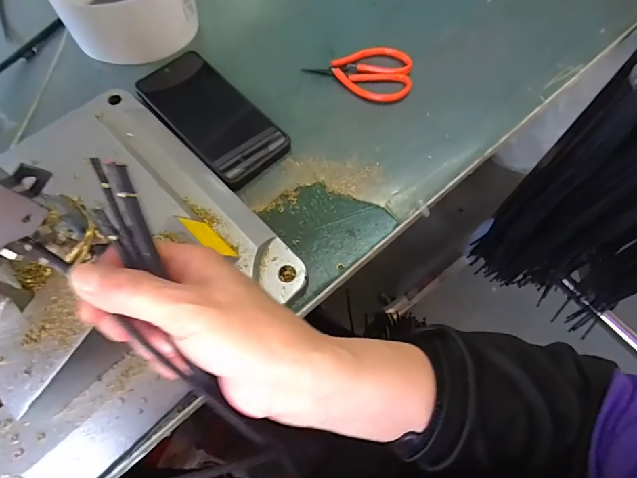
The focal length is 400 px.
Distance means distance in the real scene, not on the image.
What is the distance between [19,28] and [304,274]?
0.46 meters

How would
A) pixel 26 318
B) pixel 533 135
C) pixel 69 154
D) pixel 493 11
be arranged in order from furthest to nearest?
pixel 533 135, pixel 493 11, pixel 69 154, pixel 26 318

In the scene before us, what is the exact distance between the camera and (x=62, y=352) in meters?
0.23

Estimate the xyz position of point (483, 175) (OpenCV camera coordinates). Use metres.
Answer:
(0.509, -0.195, 1.225)

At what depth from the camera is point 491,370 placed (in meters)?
0.22

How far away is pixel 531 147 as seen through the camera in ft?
3.89

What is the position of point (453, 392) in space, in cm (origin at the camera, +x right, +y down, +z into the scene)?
(7.0, 8.0, 20.7)

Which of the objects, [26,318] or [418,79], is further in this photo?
[418,79]

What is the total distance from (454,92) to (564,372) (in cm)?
30.1

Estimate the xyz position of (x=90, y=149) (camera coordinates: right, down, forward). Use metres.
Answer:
(-0.197, -0.077, 0.342)

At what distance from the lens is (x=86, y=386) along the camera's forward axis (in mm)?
278

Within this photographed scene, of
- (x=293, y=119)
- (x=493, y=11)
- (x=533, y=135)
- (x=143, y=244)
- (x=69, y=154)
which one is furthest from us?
(x=533, y=135)

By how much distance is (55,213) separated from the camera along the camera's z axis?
19.5 cm

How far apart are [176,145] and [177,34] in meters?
0.15

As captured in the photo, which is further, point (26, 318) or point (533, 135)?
point (533, 135)

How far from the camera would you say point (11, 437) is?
0.27 metres

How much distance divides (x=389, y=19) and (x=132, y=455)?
1.646 ft

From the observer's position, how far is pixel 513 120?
0.40 meters

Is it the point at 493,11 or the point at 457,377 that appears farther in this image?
the point at 493,11

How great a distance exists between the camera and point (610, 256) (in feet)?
2.45

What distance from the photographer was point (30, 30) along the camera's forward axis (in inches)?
18.39

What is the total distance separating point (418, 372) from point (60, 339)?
0.676 ft

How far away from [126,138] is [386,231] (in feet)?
0.82
